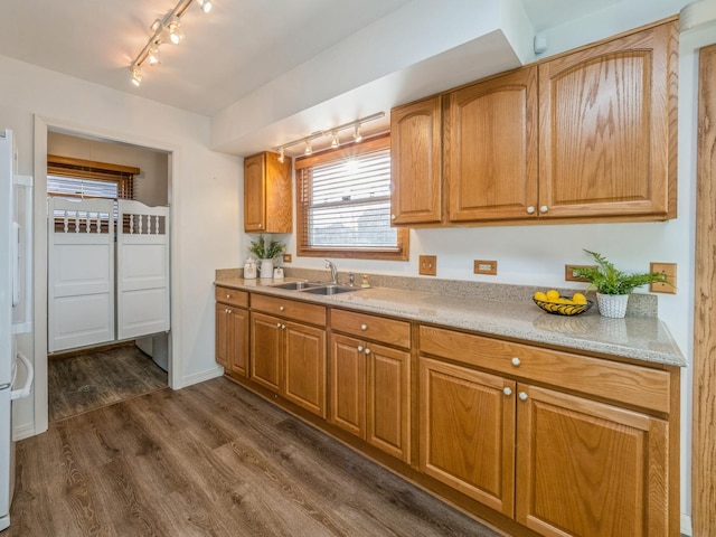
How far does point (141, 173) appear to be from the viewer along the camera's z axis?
13.8ft

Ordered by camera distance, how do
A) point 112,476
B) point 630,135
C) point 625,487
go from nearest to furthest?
point 625,487 < point 630,135 < point 112,476

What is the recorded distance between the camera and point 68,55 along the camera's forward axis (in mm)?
2146

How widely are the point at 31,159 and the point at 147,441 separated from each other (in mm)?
2026

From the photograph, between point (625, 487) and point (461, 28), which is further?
point (461, 28)

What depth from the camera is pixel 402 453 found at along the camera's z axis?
1.78m

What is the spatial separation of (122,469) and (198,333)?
135 cm

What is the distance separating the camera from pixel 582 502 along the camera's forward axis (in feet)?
4.09

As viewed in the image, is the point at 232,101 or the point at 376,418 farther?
the point at 232,101

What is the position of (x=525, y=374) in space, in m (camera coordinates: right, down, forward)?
(0.68, 0.43, 1.35)

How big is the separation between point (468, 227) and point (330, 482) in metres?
1.65

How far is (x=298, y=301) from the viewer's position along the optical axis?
2.35 m

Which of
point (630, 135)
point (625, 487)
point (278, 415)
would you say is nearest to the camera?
point (625, 487)

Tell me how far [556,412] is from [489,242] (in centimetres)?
107

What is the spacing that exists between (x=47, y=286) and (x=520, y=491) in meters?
3.28

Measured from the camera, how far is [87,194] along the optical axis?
3.85 metres

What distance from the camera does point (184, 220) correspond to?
301 cm

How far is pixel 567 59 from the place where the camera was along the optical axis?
1.50 m

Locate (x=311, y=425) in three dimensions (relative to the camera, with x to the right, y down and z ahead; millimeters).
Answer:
(-330, 1117, 2369)

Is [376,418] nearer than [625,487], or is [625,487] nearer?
[625,487]

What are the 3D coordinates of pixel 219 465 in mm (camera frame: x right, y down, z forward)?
(-804, 1149, 1940)

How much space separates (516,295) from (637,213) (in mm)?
721

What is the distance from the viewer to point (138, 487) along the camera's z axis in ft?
5.84
